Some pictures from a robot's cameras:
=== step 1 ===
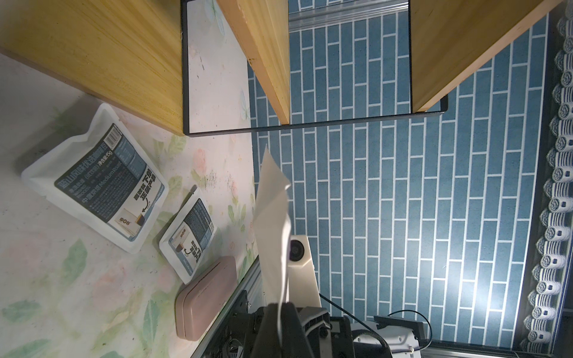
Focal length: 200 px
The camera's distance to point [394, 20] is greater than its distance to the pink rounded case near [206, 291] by 263 millimetres.
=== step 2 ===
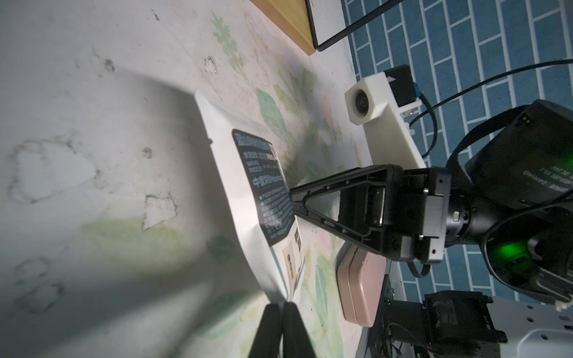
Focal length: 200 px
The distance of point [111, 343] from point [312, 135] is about 222 millimetres.
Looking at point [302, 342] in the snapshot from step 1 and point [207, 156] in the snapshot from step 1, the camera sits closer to point [302, 342] in the snapshot from step 1.
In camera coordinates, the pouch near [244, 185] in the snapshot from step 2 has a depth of 87 millimetres.
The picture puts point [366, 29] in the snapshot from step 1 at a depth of 606 millimetres.
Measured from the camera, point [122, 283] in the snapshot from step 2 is 75 millimetres away.
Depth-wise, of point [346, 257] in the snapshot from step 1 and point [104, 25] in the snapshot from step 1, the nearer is point [104, 25] in the snapshot from step 1.
